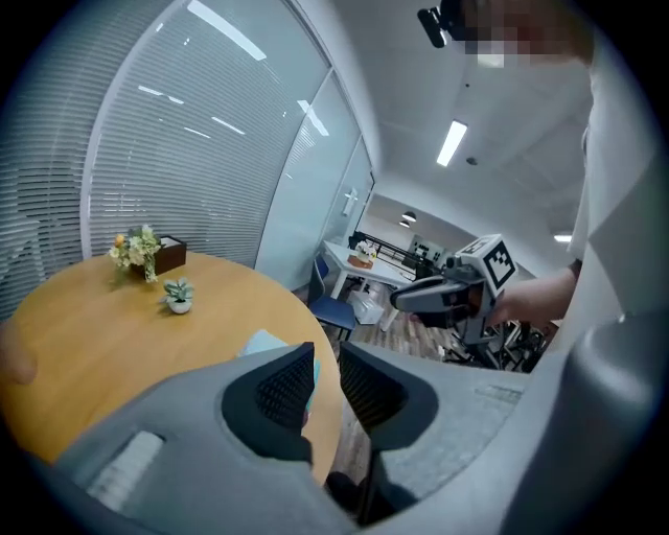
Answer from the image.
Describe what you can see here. A gripper's dark jaws are in front of a round wooden table with some flowers and a small potted plant on it. Glass partitions with blinds run along the left, and a person on the right is holding another gripper device with a black and white marker on it. Further back there are a blue chair, a white table and ceiling lights.
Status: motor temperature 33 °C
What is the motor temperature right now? The motor temperature is 33 °C.
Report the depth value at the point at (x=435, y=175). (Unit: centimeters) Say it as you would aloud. three hundred sixty-three centimetres
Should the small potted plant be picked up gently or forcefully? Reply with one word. Gently
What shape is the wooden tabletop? Round.
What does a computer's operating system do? It manages the computer's hardware and lets other programs run on it.
